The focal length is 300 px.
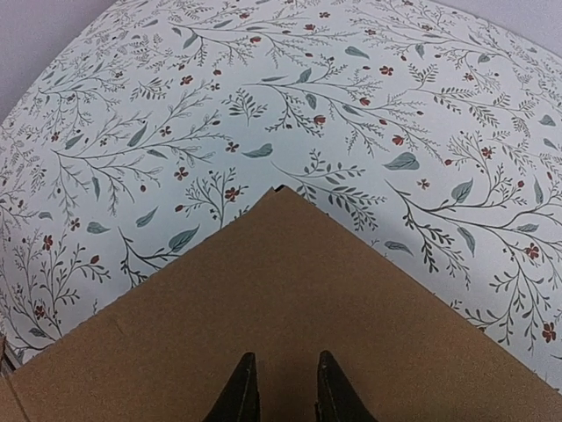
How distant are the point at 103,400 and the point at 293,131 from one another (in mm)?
257

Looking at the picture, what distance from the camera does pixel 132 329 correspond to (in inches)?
4.71

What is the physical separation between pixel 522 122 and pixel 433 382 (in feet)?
1.03

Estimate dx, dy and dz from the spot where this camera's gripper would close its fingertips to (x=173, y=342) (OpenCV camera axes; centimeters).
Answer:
(-4.9, 0.6, 2.5)

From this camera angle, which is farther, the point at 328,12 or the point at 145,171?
the point at 328,12

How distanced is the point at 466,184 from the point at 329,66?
7.65 inches

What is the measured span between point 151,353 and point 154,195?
181 millimetres

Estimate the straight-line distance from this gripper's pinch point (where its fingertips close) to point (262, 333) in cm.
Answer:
2.9

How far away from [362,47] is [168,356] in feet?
1.19

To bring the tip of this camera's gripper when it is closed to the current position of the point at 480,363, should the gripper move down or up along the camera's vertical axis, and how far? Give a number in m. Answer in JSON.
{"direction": "down", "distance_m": 0.018}

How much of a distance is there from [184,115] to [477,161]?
11.98 inches

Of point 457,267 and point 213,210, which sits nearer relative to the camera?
point 457,267

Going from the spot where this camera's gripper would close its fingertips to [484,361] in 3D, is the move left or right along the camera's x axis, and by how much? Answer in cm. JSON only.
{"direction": "right", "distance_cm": 9.2}

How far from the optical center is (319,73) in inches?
12.07

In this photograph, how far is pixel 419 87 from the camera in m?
0.29

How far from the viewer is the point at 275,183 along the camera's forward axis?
0.26 m

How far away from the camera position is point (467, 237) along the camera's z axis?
218 millimetres

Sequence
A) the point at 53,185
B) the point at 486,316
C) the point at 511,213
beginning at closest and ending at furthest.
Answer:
the point at 486,316 → the point at 511,213 → the point at 53,185

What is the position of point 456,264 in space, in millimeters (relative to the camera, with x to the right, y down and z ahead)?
(140, 44, 210)

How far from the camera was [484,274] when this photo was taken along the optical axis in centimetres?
20.3

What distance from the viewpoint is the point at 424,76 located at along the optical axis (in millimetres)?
293

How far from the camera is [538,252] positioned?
201mm

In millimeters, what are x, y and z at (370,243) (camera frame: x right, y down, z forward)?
(69, 26, 227)

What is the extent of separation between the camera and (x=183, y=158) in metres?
0.28

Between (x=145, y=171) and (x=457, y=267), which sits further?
(x=145, y=171)

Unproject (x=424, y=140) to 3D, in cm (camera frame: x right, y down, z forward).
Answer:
(13.6, -6.6, 25.9)

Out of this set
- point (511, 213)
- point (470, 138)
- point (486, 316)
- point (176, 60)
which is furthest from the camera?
point (176, 60)
